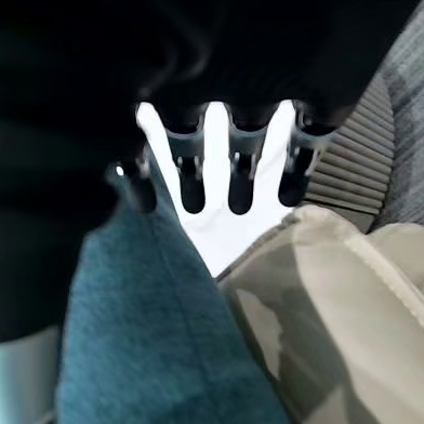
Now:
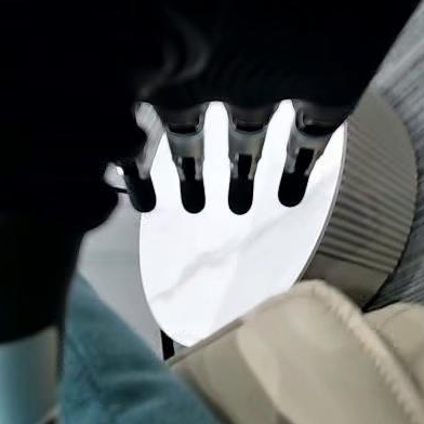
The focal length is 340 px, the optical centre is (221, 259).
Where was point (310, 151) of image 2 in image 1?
on the gripper
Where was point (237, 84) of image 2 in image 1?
on the gripper
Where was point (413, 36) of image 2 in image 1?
out of view
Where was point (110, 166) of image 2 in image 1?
on the gripper
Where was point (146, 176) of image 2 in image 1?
on the gripper
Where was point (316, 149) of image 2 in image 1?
on the gripper
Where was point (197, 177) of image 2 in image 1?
on the gripper
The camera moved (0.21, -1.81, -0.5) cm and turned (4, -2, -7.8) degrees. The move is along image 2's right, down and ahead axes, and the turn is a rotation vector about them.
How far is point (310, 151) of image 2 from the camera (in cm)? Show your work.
Same point in image 1: it moves with the camera, so can't triangulate
Depth by eye ≈ 12.5 cm
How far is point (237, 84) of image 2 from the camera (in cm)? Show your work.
Same point in image 1: it moves with the camera, so can't triangulate
Depth by eye ≈ 7.3 cm
